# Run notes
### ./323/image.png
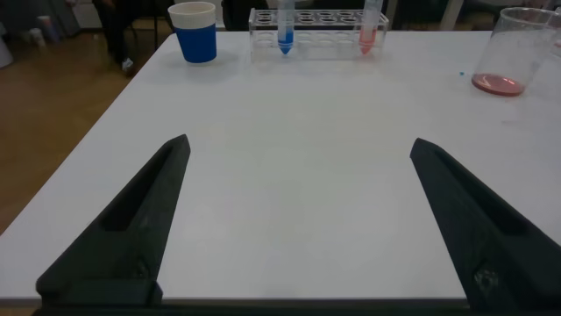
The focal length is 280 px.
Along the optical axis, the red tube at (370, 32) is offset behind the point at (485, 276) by 40.7 cm.
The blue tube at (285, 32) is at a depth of 48.4 cm.
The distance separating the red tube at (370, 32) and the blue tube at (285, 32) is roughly 14.8 cm.
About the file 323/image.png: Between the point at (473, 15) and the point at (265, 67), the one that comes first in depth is the point at (265, 67).
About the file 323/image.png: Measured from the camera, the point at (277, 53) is 53.9 cm away.
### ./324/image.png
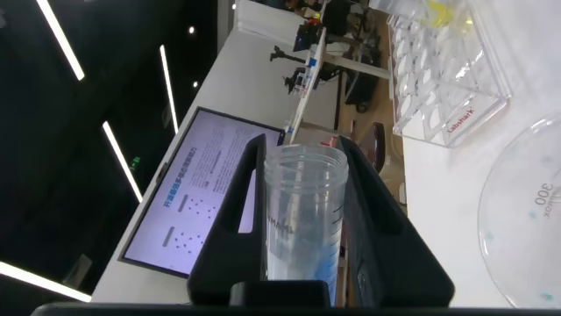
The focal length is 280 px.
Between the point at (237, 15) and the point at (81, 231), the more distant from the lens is the point at (237, 15).
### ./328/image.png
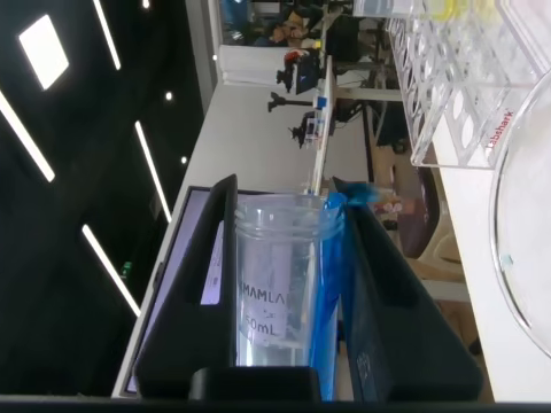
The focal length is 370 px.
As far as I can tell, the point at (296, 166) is 405.2 cm from the camera.
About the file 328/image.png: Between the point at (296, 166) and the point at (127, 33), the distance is 300.3 cm.
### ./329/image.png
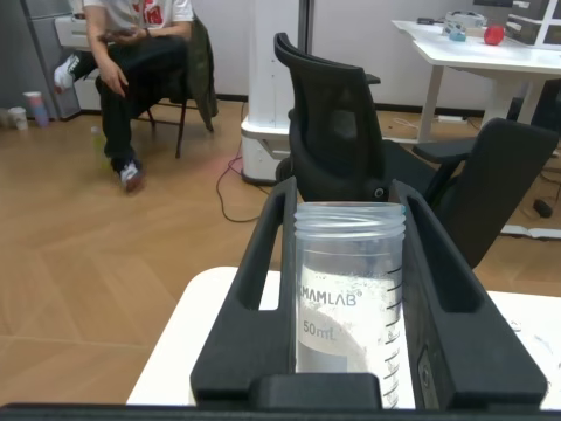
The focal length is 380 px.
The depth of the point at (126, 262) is 142.1 cm.
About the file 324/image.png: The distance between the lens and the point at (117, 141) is 428.7 cm.
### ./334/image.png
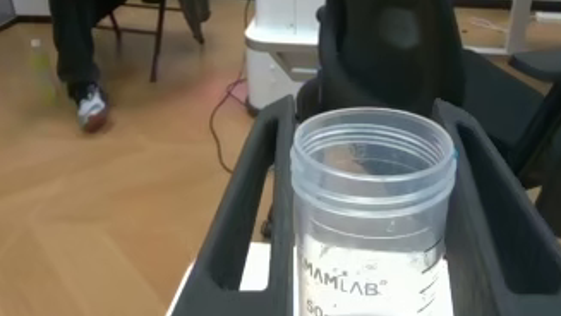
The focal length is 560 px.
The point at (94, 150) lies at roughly 175.7 cm from the camera.
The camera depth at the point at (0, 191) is 159.4 cm.
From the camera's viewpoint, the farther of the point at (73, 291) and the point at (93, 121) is the point at (93, 121).
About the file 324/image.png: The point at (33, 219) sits 325.9 cm from the camera.
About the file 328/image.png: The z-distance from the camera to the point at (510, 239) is 12.6 cm.
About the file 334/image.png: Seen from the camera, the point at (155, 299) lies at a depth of 123.7 cm.
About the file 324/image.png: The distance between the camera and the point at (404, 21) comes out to 37.8 cm.
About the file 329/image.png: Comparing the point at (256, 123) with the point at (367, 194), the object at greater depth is the point at (256, 123).
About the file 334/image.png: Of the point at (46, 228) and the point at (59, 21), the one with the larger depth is the point at (59, 21).
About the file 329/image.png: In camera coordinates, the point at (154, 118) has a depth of 268.0 cm.
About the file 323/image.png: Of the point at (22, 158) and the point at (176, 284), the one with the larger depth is the point at (22, 158).
